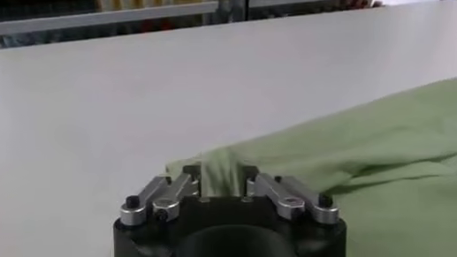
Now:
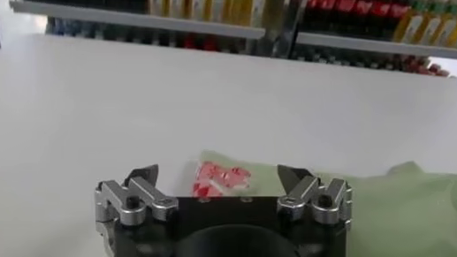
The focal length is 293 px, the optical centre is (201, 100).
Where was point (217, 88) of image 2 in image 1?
[188, 62]
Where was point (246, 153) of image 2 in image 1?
[229, 110]
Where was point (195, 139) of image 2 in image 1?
[181, 110]
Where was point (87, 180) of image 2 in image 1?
[93, 167]
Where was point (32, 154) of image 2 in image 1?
[33, 160]
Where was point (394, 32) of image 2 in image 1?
out of view
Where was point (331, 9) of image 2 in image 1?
out of view
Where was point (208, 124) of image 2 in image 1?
[188, 95]
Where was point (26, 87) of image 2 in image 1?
[3, 104]
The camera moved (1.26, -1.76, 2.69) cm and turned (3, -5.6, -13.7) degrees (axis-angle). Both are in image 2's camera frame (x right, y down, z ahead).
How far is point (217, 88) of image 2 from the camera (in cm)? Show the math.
Match in image 1: (188, 62)
Lens distortion: small
With the camera's turn undone = (188, 62) rotated by (-3, 5.6, 13.7) degrees = (224, 79)
Shift in y = 79 - 88 = -9 px, too small to triangulate
Estimated depth ≈ 48.2 cm
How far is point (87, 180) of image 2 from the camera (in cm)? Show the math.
Match in image 1: (93, 167)
Lens distortion: small
With the camera's turn undone = (93, 167) rotated by (-3, 5.6, 13.7) degrees = (109, 157)
Shift in y = 157 - 180 = -23 px
Pixels from centre = 157 - 100 = 57 px
Depth = (focal length × move down - pixels from centre × move ahead) / shift = (293 × (-1.76) - 57 × 2.69) / (-23) = (-515.68 - 153.33) / (-23) = -669.01 / (-23) = 29.1 cm
